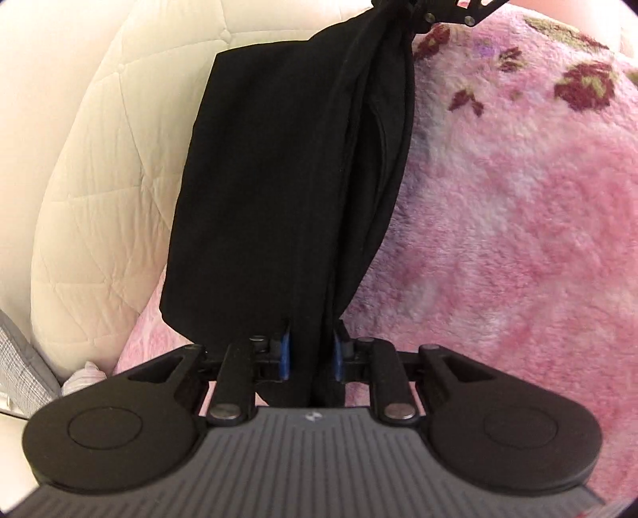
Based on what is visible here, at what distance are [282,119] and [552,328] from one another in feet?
0.67

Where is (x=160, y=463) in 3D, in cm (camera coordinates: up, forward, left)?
(-3.6, 4.0, 2.8)

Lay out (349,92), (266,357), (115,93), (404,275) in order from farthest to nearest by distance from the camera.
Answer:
(115,93) > (404,275) > (349,92) > (266,357)

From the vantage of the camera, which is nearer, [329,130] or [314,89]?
[329,130]

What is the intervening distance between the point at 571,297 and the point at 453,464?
0.350 feet

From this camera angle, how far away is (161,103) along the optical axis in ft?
0.96

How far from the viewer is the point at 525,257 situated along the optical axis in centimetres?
11.6

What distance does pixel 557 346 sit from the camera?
9.6cm

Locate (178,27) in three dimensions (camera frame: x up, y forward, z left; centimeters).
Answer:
(28.2, 24.9, 16.6)

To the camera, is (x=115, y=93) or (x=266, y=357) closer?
(x=266, y=357)

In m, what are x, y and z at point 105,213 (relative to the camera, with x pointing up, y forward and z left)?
(0.071, 0.355, 0.306)

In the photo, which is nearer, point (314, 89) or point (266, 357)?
point (266, 357)

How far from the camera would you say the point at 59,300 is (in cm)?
41.5

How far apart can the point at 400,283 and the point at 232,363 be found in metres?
0.11

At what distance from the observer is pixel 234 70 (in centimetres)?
22.0

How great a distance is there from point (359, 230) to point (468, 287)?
6.1 centimetres

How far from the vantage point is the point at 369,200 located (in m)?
0.13

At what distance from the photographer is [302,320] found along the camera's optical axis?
12.3 cm

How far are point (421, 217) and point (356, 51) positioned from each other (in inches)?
3.76

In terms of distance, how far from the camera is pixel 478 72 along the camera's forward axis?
15.0 cm

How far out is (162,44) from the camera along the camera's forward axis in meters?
0.26

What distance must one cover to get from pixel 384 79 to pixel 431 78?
0.239 feet

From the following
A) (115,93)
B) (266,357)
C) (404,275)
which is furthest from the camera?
(115,93)
